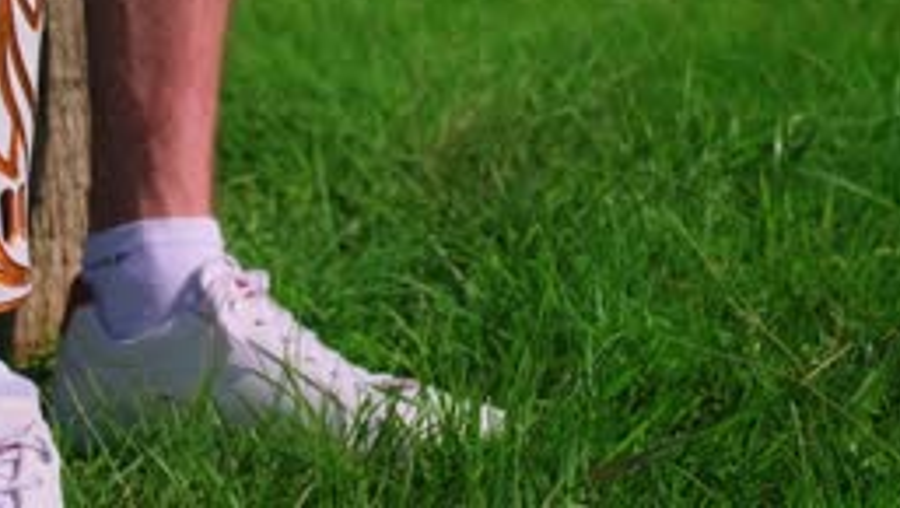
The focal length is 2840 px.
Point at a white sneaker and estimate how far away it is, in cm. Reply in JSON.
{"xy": [236, 369], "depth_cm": 165.8}
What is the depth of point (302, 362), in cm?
166.0
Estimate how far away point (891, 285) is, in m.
1.75
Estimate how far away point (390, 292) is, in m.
1.77
